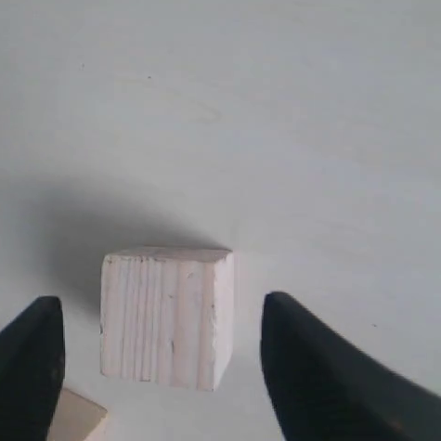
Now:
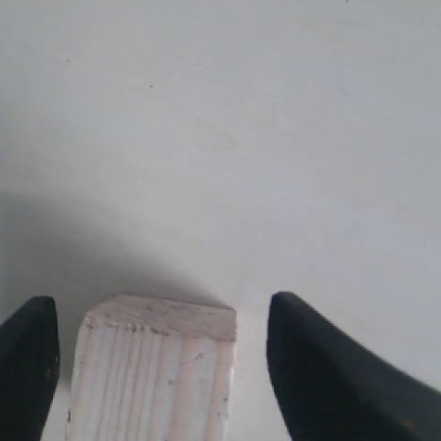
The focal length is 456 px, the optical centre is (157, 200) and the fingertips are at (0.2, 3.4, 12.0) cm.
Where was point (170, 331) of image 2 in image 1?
[167, 259]
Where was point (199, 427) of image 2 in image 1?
[195, 328]
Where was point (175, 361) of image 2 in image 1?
[172, 281]
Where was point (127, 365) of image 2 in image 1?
[139, 287]
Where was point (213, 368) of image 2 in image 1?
[201, 283]
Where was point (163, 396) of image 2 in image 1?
[167, 308]
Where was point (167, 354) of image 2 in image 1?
[166, 275]
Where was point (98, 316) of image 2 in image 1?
[115, 254]
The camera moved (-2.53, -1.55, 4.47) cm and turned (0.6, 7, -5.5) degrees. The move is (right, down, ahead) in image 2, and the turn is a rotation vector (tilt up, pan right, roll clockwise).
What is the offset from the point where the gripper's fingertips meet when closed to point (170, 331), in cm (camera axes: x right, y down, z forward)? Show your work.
In image 1: (167, 259)
Lens distortion: small
Without the rotation = (167, 259) rotated by (-0.6, -7, 5.5) degrees = (105, 262)
Disparity in y = 262 - 331 = -69 px
Pixels from centre = 262 - 200 = 62 px
Depth = (focal length * move down - pixels from centre * move ahead) / disparity = (456 * (-1.55) - 62 * 4.47) / (-69) = (-706.8 - 277.14) / (-69) = -983.94 / (-69) = 14.3 cm
Right of the camera = (x - centre x) * depth / focal length = (170 - 157) * 14.3 / 456 = 0.4 cm
Down from the camera = (y - centre y) * depth / focal length = (331 - 200) * 14.3 / 456 = 4.1 cm
Offset = (right, down, depth) - fingertips = (0.4, 4.1, 14.3) - (0.2, 3.4, 12.0) = (0.2, 0.7, 2.3) cm
Is that point where the fingertips would close? no
